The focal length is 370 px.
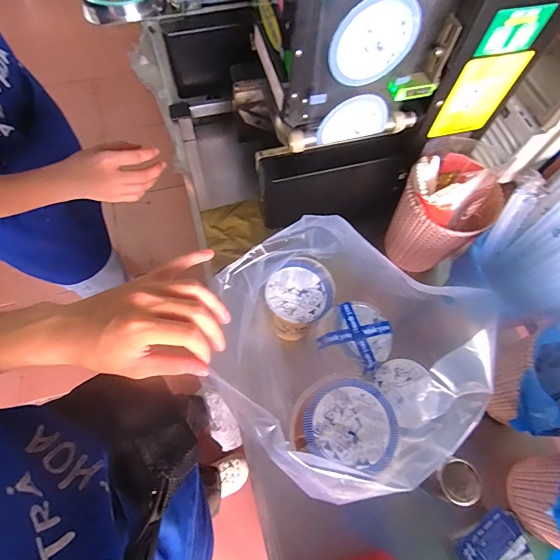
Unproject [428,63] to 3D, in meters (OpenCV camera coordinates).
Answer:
(0.180, -0.262, 0.446)

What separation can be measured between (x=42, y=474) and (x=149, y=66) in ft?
4.623

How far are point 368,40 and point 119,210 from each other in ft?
4.780

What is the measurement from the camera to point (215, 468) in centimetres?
118.9

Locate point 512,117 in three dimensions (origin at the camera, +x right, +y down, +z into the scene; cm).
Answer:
(92.6, -64.6, 146.7)

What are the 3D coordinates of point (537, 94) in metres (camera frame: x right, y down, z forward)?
(0.937, -0.673, 1.341)

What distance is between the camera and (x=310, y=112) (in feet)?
1.562

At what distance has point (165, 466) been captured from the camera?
0.387 m

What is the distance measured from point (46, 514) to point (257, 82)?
0.619 meters

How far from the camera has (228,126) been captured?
0.795 m

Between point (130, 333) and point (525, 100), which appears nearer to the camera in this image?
point (130, 333)

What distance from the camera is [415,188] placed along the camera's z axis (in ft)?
1.706

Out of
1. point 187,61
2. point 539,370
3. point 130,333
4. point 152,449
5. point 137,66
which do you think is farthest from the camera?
point 137,66

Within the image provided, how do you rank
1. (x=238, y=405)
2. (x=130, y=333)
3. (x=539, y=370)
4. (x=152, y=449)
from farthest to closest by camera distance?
(x=539, y=370) → (x=152, y=449) → (x=238, y=405) → (x=130, y=333)

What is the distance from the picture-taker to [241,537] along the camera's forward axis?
4.067ft

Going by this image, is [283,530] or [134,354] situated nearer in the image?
[134,354]

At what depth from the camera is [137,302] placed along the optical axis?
29.9 cm

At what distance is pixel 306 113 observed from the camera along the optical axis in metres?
0.475

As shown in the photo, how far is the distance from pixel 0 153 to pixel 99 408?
489 millimetres

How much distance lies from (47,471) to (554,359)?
0.591 m

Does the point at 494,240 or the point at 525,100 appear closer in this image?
the point at 494,240

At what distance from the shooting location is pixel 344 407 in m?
0.394

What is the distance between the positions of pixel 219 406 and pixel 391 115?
647 millimetres
